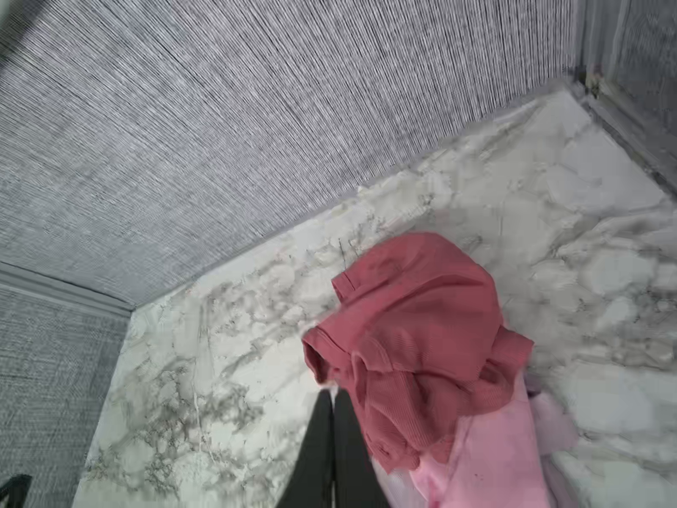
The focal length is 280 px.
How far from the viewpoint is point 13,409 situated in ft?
2.07

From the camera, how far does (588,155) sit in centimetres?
34.8

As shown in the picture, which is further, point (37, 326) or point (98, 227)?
point (37, 326)

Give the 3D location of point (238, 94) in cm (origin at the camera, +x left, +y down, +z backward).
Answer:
(15.2, -22.7, -42.2)

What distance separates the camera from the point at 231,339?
0.56 meters

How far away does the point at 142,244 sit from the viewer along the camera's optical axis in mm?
673

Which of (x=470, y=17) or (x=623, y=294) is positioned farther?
(x=470, y=17)

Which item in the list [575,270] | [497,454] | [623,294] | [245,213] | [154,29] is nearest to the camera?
[497,454]

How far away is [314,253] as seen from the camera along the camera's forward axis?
535mm

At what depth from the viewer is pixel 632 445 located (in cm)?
24.2

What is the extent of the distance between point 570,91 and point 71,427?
1.19 metres

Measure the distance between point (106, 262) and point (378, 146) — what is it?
2.338 feet

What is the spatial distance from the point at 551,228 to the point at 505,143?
146 mm

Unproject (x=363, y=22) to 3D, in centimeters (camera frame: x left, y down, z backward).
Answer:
(-3.3, -28.4, -36.2)

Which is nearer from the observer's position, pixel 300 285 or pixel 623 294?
pixel 623 294

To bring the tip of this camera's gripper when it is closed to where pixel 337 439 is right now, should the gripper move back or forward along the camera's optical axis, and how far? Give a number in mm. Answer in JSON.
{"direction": "back", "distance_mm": 24}

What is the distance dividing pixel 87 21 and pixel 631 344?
2.211 ft

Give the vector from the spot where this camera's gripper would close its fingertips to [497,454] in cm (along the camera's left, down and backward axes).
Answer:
(-12.0, 9.1, -12.0)

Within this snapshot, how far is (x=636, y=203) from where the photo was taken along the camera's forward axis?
0.996 ft

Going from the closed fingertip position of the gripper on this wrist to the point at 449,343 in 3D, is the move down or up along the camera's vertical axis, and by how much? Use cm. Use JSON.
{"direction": "down", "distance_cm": 2.0}

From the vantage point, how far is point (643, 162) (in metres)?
0.32

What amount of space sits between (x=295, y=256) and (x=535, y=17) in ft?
1.63

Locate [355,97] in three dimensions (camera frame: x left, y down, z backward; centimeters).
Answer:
(-2.6, -23.1, -43.9)

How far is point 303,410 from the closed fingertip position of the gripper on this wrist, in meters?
0.36

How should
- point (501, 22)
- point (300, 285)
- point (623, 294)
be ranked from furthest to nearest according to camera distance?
point (300, 285)
point (501, 22)
point (623, 294)

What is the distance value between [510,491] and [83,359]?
977 millimetres

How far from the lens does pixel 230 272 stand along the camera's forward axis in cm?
65.5
